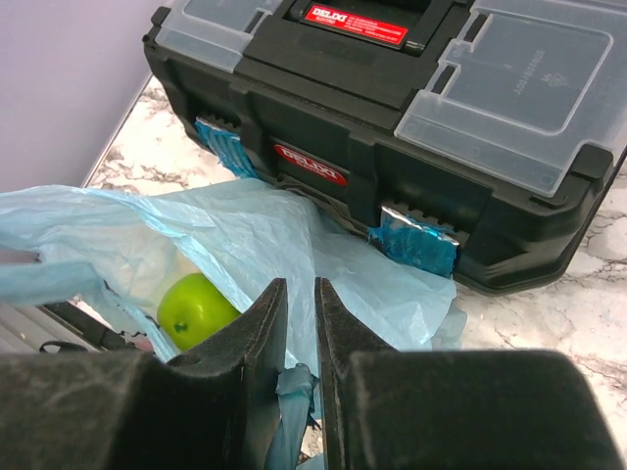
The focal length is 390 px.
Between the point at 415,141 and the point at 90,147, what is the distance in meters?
0.619

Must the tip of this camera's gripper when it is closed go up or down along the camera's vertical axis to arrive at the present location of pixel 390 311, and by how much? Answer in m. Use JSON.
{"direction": "down", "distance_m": 0.034}

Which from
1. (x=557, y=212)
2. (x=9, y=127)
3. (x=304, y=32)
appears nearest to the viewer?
(x=557, y=212)

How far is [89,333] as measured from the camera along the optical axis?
535 mm

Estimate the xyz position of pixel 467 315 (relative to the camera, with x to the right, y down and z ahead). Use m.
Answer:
(0.156, 0.081, 0.396)

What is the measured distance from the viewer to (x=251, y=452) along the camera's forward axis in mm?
76

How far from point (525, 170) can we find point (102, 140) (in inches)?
26.99

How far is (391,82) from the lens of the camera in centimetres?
26.5

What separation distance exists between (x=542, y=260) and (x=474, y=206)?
0.228 ft

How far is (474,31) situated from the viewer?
0.259 m

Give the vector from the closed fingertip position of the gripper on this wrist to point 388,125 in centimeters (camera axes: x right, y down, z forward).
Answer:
(5.4, -9.4, 10.8)

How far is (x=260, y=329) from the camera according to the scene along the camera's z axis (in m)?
0.094

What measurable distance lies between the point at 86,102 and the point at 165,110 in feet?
0.445

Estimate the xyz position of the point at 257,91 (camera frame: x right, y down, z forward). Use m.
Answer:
(-0.046, -0.114, 0.300)

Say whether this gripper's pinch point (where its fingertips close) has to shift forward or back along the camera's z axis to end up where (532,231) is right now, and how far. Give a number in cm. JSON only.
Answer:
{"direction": "forward", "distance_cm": 7.6}

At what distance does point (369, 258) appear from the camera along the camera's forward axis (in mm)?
338

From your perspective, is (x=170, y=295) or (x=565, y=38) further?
(x=170, y=295)

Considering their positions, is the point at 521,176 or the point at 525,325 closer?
the point at 521,176

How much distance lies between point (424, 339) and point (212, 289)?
18.4 cm

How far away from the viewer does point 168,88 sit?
0.379 metres

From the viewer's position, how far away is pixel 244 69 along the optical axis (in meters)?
0.311

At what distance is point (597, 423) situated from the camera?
31 millimetres

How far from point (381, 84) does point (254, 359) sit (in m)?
0.238

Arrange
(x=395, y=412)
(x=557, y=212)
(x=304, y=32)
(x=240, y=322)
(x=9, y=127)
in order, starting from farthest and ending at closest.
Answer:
(x=9, y=127) → (x=304, y=32) → (x=557, y=212) → (x=240, y=322) → (x=395, y=412)

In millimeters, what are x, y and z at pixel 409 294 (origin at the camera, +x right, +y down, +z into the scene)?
(70, 43, 287)

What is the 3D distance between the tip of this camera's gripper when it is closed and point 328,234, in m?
0.223

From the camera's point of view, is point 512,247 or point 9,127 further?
point 9,127
